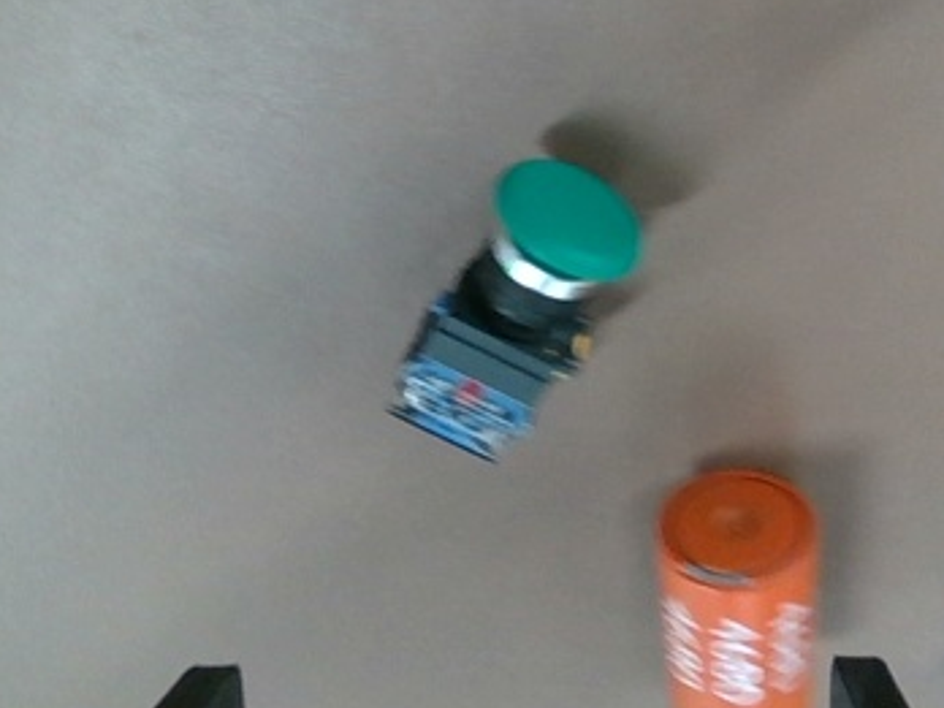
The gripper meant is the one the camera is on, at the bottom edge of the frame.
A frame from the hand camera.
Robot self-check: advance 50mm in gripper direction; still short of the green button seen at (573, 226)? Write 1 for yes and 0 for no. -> 1
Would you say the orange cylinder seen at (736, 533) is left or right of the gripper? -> right
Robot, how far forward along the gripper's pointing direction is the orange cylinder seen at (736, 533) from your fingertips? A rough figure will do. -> 13cm
